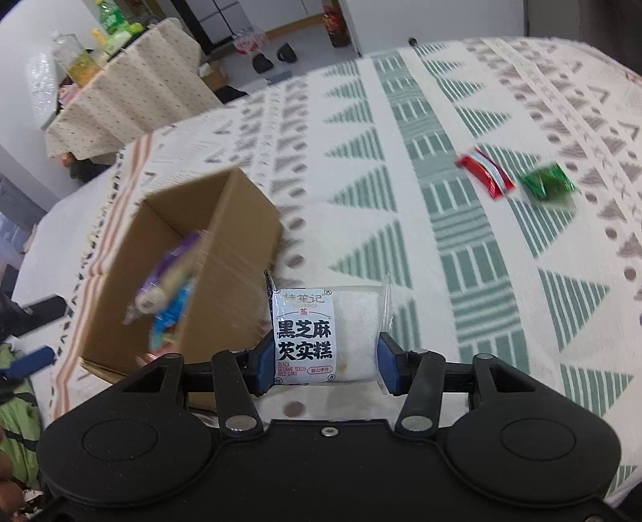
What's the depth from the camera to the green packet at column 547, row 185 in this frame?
about 22 cm
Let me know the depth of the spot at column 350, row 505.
about 4 cm
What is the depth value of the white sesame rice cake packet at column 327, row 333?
about 13 cm
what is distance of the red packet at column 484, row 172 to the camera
about 27 cm
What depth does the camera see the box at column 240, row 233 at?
about 24 cm
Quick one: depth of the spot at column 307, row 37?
about 178 cm
